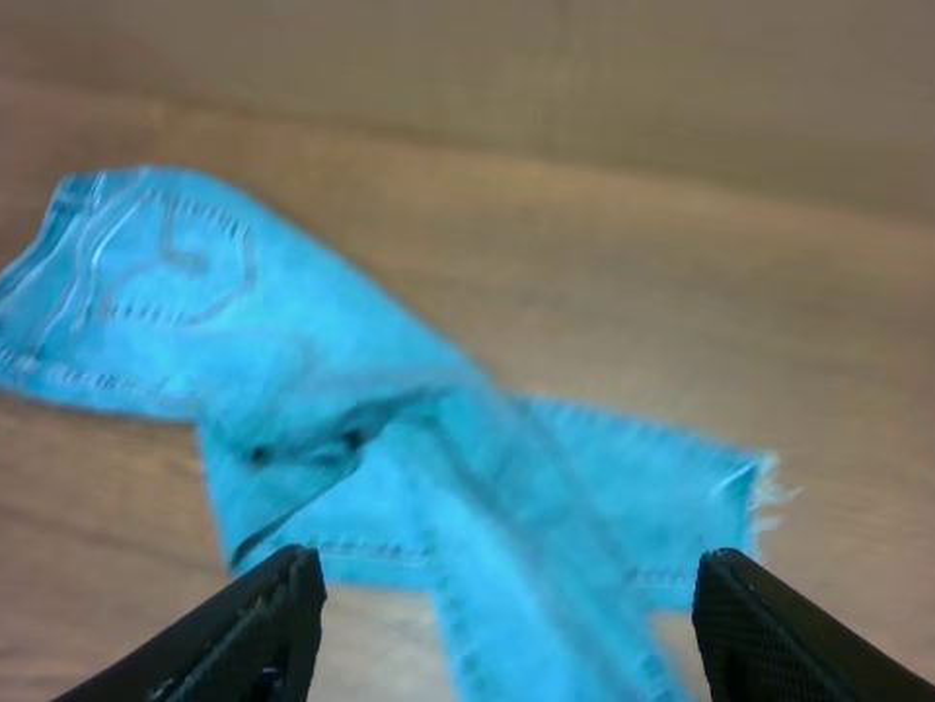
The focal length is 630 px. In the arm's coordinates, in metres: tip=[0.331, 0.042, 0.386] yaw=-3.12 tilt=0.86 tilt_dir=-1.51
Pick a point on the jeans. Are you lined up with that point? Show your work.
Jeans: at (454, 470)
Spot straight below the gripper: (532, 624)
Error right in the picture ≈ -0.062 m
Error up in the picture ≈ 0.113 m
Picture right, in the arm's axes = (cos(yaw), sin(yaw)) = (cos(-3.12), sin(-3.12)) = (-1.000, -0.022)
Picture up, in the arm's axes = (-sin(yaw), cos(yaw)) = (0.022, -1.000)
Move = error right * picture right + error up * picture up = -0.062 * (-1.000, -0.022) + 0.113 * (0.022, -1.000) = (0.064, -0.112) m
New position = tip + move = (0.331, 0.042) + (0.064, -0.112) = (0.395, -0.070) m
Distance to move = sqrt(0.064^2 + (-0.112)^2) = 0.129 m
Lined up (within 0.02 m)? 0.129 >= 0.02, so no
